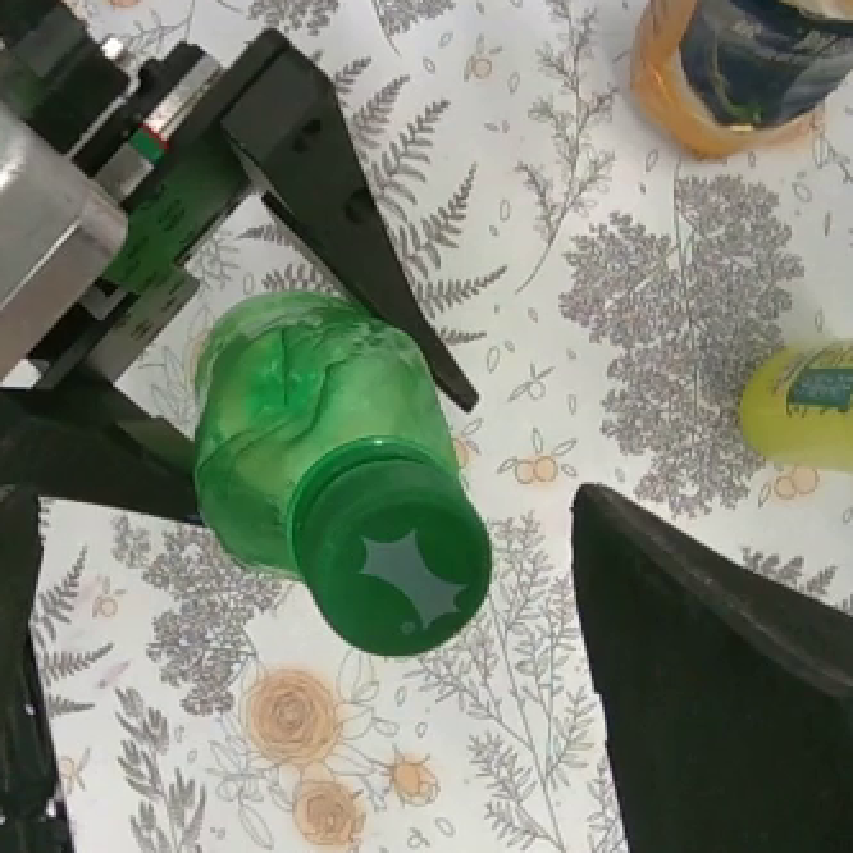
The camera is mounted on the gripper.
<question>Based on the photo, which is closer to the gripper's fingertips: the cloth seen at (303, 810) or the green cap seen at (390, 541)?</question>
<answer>The green cap.</answer>
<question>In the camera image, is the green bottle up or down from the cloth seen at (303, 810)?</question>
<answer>Up.</answer>
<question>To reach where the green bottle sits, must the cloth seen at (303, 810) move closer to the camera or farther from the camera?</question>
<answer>Closer.</answer>
